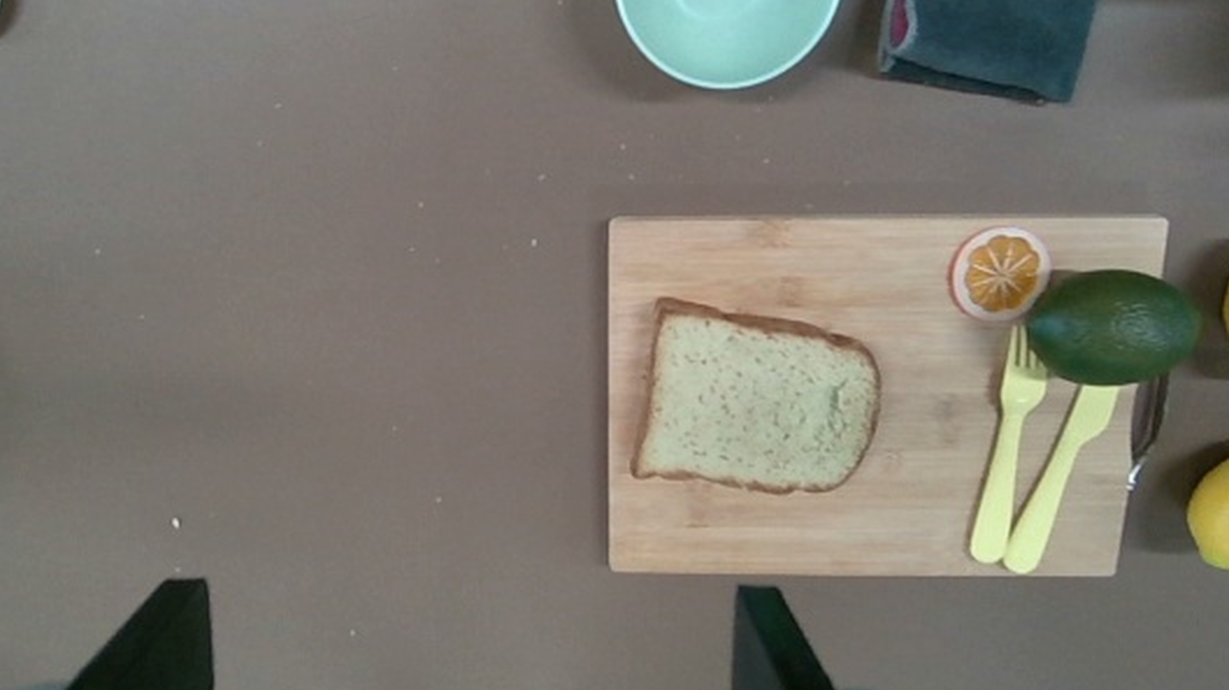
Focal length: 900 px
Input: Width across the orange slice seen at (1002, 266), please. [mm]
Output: The orange slice seen at (1002, 266): about 56 mm.
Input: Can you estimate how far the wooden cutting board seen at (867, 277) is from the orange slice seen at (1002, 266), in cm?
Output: Roughly 7.7 cm.
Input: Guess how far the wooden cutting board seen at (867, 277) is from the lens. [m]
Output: Its depth is about 0.541 m.
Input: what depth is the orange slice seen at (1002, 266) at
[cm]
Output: About 52.9 cm from the camera.
